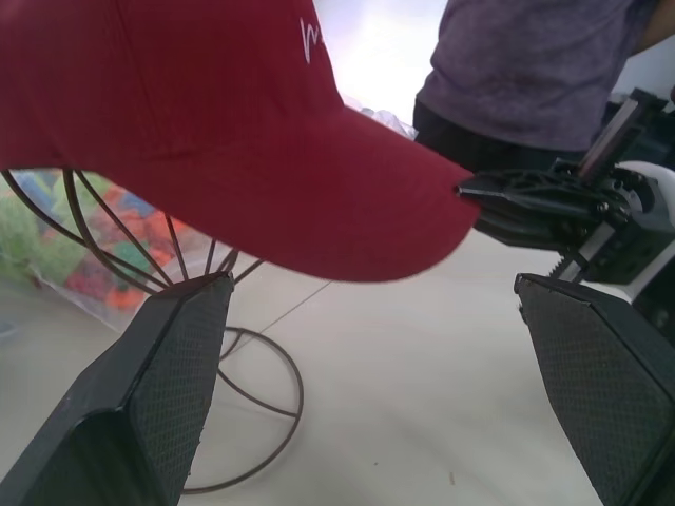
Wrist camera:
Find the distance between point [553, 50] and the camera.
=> Depth: 780 mm.
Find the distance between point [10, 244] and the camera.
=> Depth: 382 mm.
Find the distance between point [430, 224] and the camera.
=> Depth: 163 mm.
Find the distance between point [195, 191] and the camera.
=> Depth: 142 mm.
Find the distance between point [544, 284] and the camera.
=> Depth: 89 mm.
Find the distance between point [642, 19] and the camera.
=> Depth: 769 mm.
